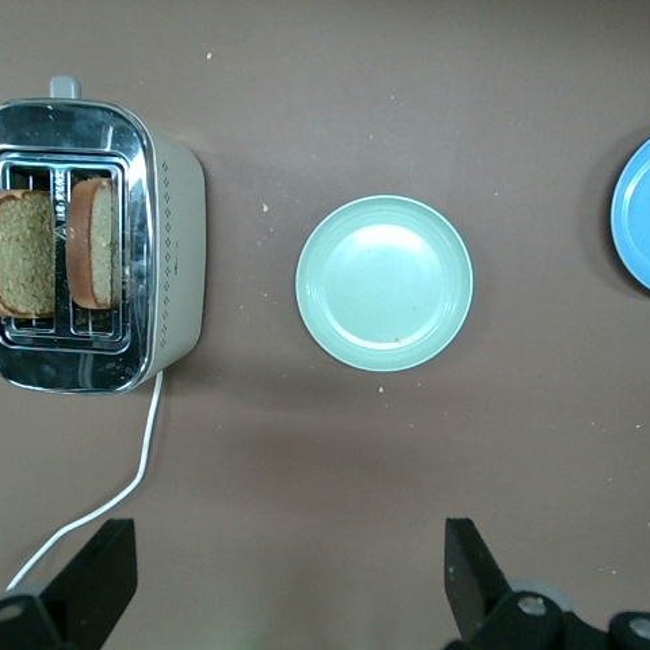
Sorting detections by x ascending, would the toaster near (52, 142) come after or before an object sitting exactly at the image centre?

before

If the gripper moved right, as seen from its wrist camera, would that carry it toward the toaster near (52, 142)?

no

